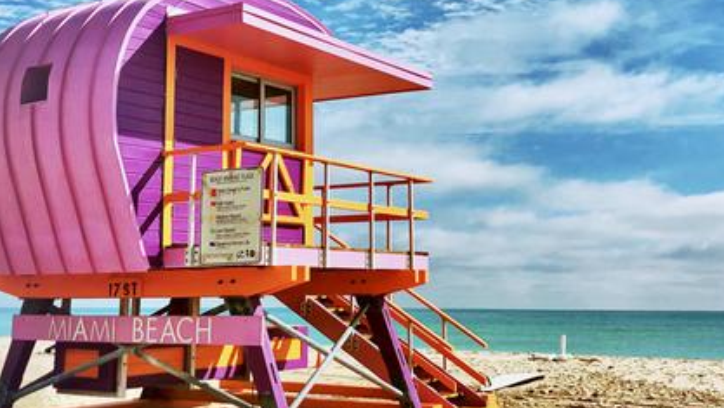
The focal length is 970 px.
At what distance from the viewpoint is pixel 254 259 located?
10652mm

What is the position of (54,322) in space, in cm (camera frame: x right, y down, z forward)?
(-399, 153, 1270)

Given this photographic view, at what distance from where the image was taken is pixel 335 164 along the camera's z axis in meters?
12.4

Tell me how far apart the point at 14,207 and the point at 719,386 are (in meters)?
15.8

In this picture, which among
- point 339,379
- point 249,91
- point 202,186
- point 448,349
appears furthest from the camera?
point 339,379

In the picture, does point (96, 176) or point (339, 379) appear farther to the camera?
point (339, 379)

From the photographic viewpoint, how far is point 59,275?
41.7 feet

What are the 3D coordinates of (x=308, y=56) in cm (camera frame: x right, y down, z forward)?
(-72, -199, 1298)

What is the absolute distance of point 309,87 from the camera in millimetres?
14121

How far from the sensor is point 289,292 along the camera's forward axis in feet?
45.2

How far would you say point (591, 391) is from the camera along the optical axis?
1966 cm

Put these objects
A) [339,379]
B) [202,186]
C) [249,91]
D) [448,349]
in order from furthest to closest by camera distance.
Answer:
[339,379] > [448,349] > [249,91] > [202,186]

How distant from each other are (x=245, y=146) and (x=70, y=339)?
372 centimetres

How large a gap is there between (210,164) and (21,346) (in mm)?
3831

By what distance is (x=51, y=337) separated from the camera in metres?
12.7

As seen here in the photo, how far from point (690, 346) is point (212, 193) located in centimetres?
6569

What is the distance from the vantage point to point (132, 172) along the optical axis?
11.3m

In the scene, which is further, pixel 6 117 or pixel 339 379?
pixel 339 379

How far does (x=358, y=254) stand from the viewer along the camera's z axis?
1292 centimetres

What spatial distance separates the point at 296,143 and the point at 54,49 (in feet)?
11.8

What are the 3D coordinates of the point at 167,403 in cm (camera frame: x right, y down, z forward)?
(-320, 328, 1609)

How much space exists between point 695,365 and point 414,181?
54.5 ft

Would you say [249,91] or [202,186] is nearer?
[202,186]
